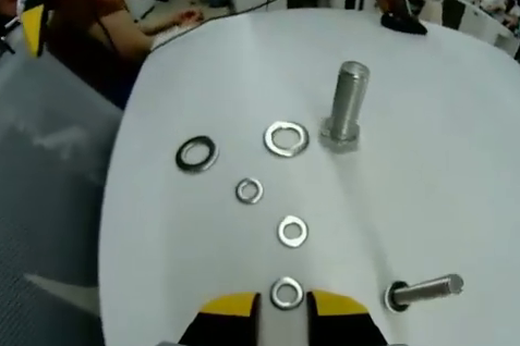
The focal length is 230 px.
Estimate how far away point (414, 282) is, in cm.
12.1
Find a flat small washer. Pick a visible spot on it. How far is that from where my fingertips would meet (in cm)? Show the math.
Where the fingertips would meet: at (281, 296), depth: about 12.5 cm
Flat small washer: at (287, 293), depth: about 12.5 cm
Ahead = object depth - fingertip depth = 12.5 - 12.5 = 0.0 cm
Right of the fingertips: about 0.3 cm
Down from the fingertips: about -0.2 cm
Total distance = sqrt(ahead^2 + right^2 + down^2) = sqrt(0.0^2 + 0.3^2 + (-0.2)^2) = 0.4 cm
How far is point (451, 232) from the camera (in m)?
0.134
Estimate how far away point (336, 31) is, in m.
0.291
